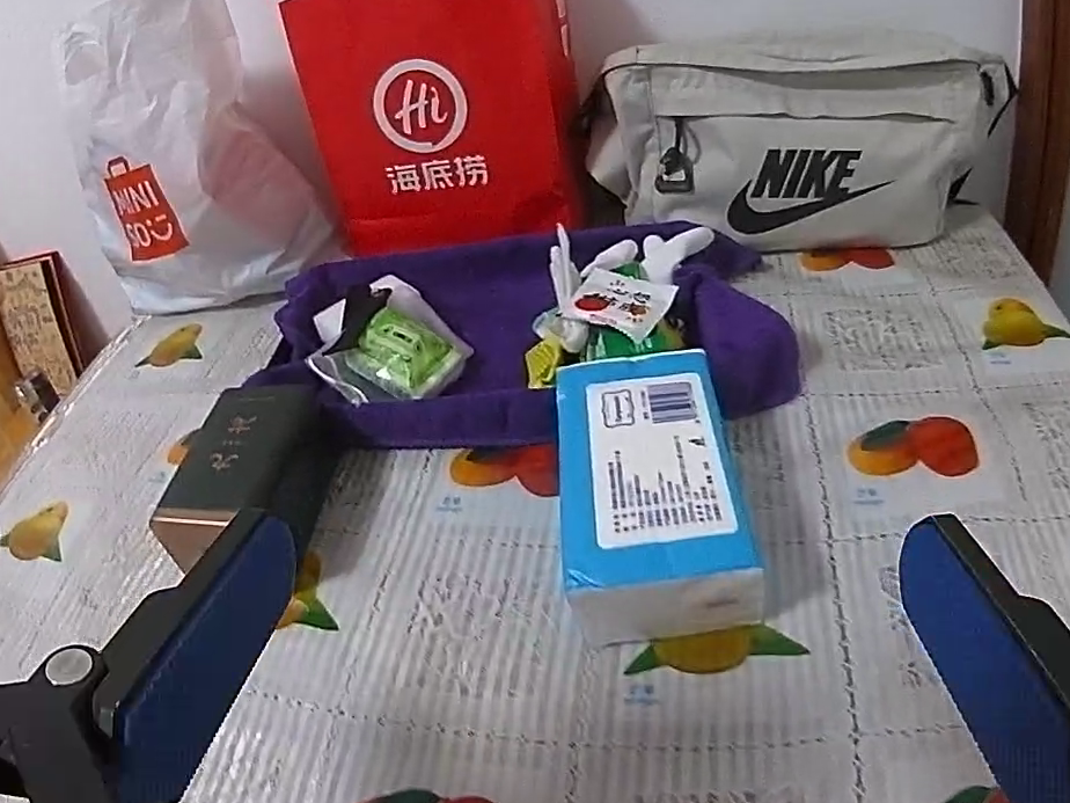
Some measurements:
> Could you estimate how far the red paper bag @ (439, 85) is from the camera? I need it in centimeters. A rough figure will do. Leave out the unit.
57
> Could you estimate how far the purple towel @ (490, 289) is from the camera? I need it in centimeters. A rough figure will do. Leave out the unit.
61
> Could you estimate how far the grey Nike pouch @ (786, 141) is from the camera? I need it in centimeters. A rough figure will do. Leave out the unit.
56
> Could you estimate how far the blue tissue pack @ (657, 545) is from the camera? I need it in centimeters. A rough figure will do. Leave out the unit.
31
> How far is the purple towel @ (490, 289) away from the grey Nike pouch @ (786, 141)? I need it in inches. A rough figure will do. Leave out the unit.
11
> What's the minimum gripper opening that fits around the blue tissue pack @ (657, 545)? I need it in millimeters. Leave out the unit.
87
